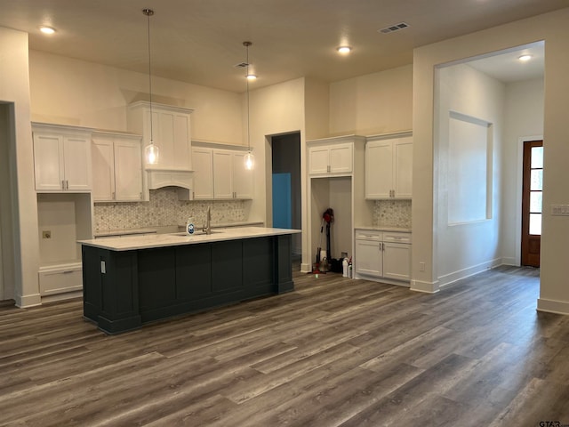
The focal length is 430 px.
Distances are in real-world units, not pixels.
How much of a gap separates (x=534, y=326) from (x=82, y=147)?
610cm

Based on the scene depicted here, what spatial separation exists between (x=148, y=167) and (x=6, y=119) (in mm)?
1981

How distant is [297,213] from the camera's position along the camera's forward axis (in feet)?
32.5

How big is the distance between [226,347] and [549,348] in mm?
2954

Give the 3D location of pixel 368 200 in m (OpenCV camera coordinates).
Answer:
(1.44, -0.22, 7.38)

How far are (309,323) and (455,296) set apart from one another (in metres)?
2.32

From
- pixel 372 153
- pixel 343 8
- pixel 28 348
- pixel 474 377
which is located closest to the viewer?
pixel 474 377

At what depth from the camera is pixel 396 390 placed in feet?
10.2

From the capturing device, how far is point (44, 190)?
569 cm

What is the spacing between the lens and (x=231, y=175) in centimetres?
827

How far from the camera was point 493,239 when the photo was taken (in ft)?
26.0

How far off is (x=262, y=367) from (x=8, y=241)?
4.42 meters

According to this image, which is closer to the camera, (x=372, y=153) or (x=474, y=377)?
(x=474, y=377)

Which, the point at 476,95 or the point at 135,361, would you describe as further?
the point at 476,95

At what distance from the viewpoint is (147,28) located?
535cm

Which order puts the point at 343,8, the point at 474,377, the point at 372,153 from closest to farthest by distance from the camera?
the point at 474,377 → the point at 343,8 → the point at 372,153

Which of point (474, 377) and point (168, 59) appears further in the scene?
point (168, 59)

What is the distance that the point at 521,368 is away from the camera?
3.46 metres

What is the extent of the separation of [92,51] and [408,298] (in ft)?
18.6

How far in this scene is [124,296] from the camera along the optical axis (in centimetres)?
450

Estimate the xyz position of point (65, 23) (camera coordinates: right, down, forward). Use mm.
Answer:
(-2647, -2293, 5184)

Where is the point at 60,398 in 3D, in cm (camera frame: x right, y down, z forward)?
(-159, 132, 306)

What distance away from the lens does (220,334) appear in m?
4.41
